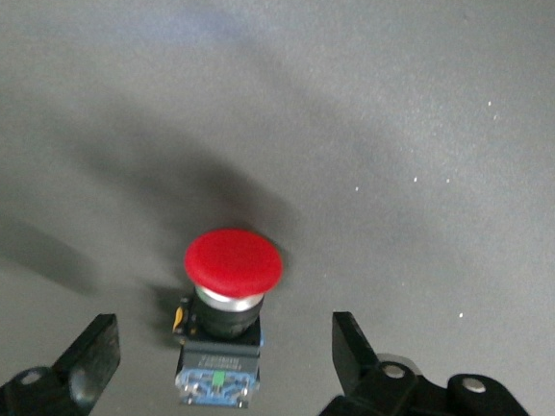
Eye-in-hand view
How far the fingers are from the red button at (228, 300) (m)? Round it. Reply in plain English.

The red button at (228, 300) is located 0.03 m from the end effector's fingertips.

